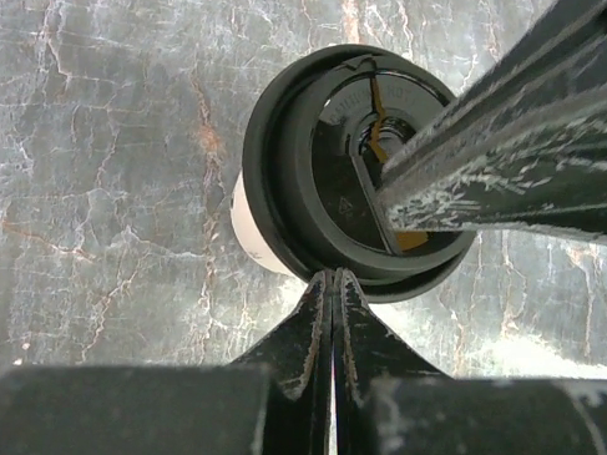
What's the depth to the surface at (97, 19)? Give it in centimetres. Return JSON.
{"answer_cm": 25.2}
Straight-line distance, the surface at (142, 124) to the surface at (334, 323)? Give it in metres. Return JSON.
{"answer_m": 0.189}
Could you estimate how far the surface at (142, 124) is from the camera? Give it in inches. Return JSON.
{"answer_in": 10.0}
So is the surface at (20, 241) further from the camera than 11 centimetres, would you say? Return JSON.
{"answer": true}
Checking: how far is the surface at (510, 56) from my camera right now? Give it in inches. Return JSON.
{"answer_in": 3.3}
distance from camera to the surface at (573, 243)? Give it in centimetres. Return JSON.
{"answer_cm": 33.4}
